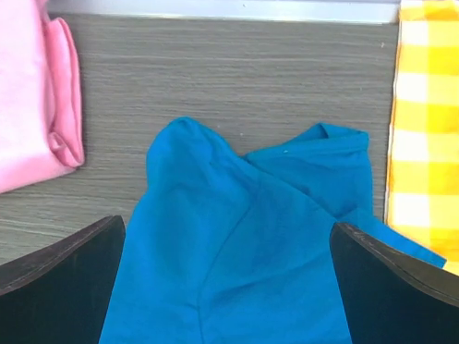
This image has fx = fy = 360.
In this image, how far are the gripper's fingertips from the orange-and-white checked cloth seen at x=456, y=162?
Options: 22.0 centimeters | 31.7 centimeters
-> 22.0 centimeters
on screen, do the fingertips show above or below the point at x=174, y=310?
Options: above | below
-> above
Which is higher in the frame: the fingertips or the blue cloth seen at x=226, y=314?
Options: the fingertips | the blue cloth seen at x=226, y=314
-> the fingertips
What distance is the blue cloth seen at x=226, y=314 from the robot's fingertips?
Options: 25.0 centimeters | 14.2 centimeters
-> 14.2 centimeters
